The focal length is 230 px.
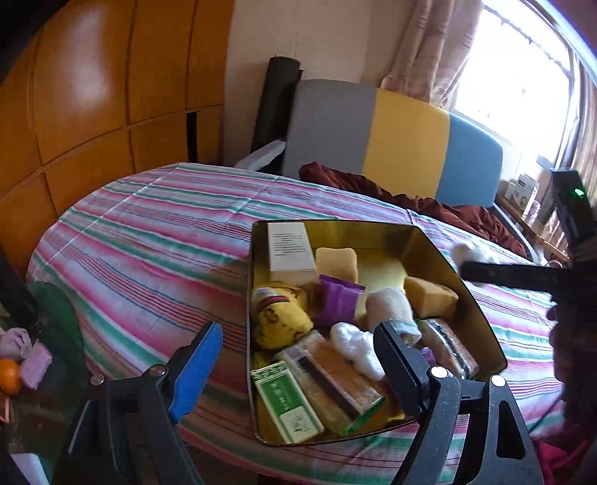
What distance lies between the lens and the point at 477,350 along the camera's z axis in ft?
0.684

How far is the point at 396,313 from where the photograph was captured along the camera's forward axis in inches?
8.46

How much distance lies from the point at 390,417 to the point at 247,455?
137mm

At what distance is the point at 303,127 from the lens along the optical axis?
0.939m

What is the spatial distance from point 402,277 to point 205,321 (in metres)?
0.285

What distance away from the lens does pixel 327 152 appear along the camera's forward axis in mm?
965

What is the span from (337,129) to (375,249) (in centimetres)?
78.7

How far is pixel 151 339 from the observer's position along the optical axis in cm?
21.0

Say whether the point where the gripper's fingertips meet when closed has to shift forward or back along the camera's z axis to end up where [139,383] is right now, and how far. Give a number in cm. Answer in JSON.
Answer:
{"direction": "back", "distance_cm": 7.0}

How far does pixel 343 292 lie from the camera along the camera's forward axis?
0.245 m

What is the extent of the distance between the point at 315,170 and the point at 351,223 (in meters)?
0.328

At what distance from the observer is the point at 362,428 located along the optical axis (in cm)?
16.0

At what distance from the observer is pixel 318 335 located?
220 millimetres

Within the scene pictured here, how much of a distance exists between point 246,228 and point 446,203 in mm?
1003

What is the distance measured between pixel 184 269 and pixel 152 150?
799 millimetres

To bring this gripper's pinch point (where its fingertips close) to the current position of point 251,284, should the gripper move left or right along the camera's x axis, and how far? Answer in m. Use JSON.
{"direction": "left", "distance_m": 0.048}

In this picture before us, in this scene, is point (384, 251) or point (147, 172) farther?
point (147, 172)

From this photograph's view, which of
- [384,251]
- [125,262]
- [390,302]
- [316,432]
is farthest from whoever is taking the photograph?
[384,251]

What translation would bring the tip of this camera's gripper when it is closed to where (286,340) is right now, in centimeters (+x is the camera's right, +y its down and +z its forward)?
(-1.0, 3.9, 7.3)

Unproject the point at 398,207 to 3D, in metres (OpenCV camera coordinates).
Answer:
(0.258, -0.136, 0.528)

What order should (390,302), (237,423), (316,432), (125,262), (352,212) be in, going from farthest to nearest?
(352,212) > (125,262) > (390,302) > (237,423) > (316,432)

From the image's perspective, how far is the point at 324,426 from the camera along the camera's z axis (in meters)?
0.160

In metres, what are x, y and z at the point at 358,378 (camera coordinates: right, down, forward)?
(0.056, 0.107, 0.184)

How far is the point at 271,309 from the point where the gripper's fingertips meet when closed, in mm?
75

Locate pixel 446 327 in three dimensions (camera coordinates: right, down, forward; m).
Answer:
(0.183, 0.081, 0.228)

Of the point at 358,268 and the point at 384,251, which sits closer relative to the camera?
the point at 358,268

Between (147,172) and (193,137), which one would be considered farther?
(193,137)
